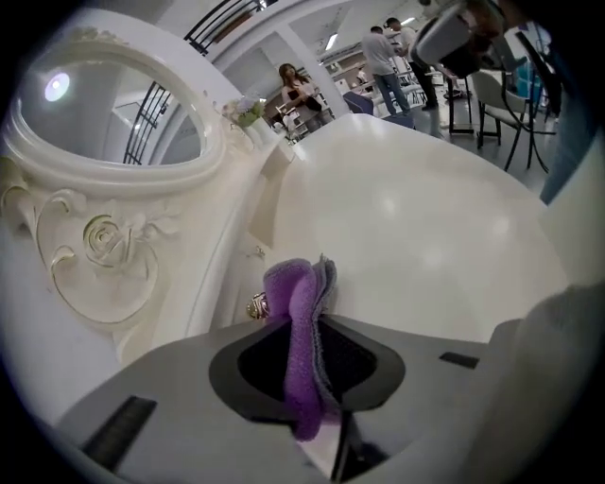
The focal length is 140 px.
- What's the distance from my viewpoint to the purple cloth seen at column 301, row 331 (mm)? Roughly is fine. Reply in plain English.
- The purple cloth seen at column 301, row 331 appears at a camera distance of 91 millimetres.
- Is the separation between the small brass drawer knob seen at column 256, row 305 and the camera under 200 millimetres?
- yep
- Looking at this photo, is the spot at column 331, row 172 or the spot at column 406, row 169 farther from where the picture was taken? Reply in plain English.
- Of the spot at column 331, row 172 and the spot at column 406, row 169, the one sitting further away is the spot at column 331, row 172.
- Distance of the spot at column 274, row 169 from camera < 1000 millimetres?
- yep
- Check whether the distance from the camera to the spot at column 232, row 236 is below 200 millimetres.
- yep
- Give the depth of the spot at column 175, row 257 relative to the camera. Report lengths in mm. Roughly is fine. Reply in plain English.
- The depth of the spot at column 175, row 257 is 157 millimetres.
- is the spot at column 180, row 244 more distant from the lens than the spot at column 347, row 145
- nope
